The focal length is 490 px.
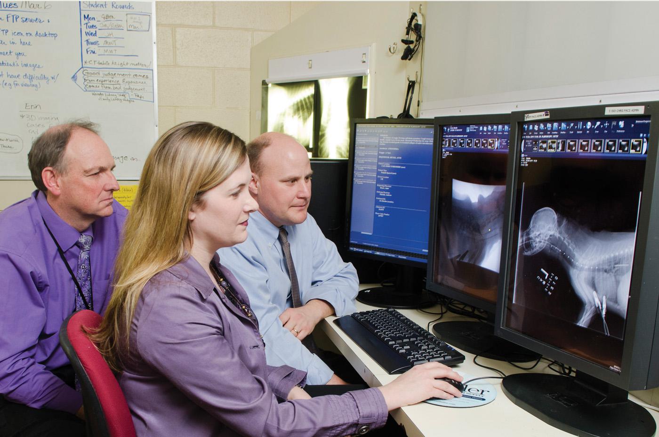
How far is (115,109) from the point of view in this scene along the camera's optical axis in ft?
8.90

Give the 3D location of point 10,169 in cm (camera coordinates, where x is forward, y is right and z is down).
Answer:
(262, -171, -26)

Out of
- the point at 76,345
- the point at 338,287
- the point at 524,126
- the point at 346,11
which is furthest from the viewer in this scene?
the point at 346,11

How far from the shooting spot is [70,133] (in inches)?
66.6

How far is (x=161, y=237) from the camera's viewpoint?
97cm

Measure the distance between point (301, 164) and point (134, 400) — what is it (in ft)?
2.88

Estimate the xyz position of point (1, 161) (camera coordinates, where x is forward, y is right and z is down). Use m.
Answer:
(2.60, -1.74, -0.30)

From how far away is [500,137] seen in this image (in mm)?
1234

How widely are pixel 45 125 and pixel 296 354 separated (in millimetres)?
2086

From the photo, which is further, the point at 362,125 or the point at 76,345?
the point at 362,125

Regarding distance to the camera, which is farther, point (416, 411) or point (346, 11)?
point (346, 11)

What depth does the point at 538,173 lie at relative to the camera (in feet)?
3.37

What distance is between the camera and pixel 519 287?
108 cm

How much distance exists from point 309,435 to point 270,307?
510mm

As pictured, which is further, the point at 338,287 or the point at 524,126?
the point at 338,287

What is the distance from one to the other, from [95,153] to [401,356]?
124 centimetres

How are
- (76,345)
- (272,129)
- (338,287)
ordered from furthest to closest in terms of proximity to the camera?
(272,129), (338,287), (76,345)

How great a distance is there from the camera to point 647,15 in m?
1.13

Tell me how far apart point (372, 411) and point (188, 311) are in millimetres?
423

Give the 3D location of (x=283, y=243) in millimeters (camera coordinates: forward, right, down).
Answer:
(1651, -154, 85)

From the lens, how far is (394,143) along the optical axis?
1.65m

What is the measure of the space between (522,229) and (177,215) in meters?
0.73

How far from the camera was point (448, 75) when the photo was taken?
1847mm
